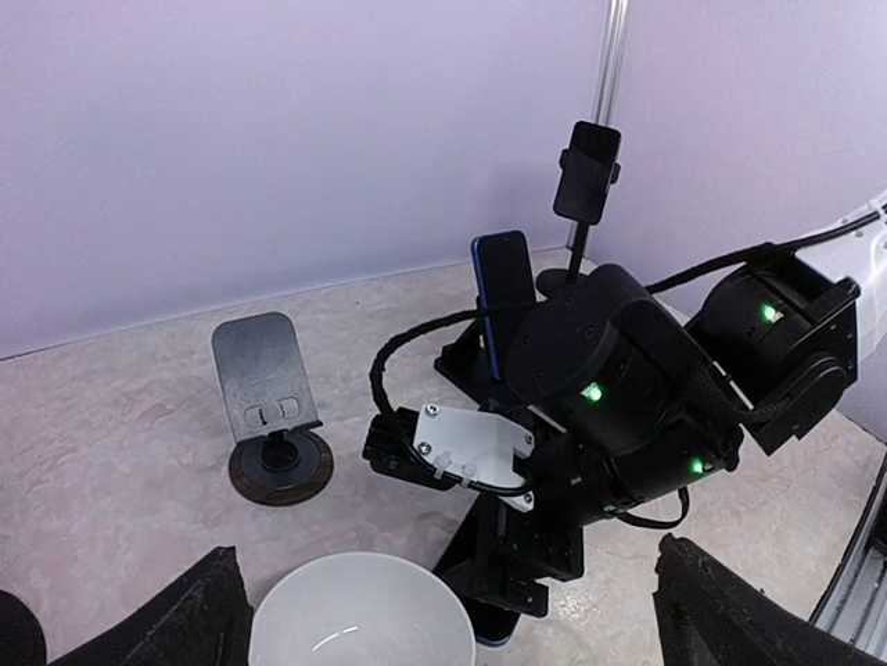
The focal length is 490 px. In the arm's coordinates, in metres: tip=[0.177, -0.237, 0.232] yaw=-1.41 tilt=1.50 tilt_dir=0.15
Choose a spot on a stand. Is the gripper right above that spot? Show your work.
Stand: pixel (265, 382)
Where the gripper would land: below the image
Offset right in the image ≈ -0.123 m
Offset up in the image ≈ 0.239 m
Image right, in the arm's axes = (cos(yaw), sin(yaw)) = (cos(-1.41), sin(-1.41)) = (0.160, -0.987)
Image up, in the arm's axes = (-sin(yaw), cos(yaw)) = (0.987, 0.160)
Move = offset right × image right + offset up × image up = -0.123 × (0.160, -0.987) + 0.239 × (0.987, 0.160) = (0.216, 0.160) m
Goal = tip + move = (0.177, -0.237) + (0.216, 0.160) = (0.393, -0.077) m
Distance to move = √(0.216² + 0.160²) = 0.269 m
Lined up (within 0.02 m)? 0.269 ≥ 0.02, so no
